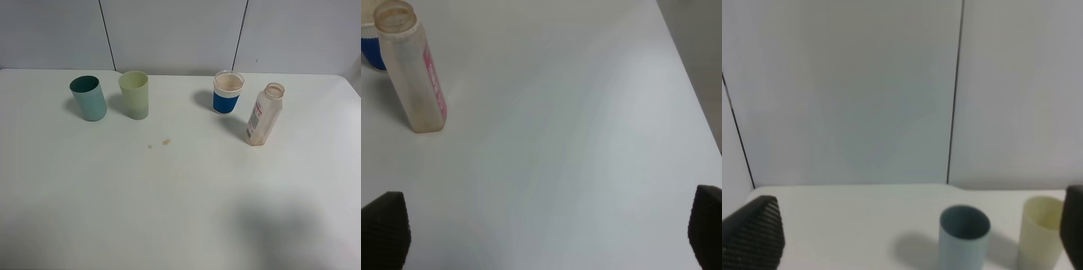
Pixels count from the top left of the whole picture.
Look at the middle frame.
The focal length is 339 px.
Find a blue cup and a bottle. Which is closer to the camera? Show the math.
Blue cup: pixel (369, 48), depth ~ 44.4 cm
Bottle: pixel (411, 73), depth ~ 34.5 cm
Depths: 34.5 < 44.4
Closer: bottle
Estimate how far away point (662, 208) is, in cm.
36.6
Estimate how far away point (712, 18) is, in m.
0.918
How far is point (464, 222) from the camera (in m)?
0.348
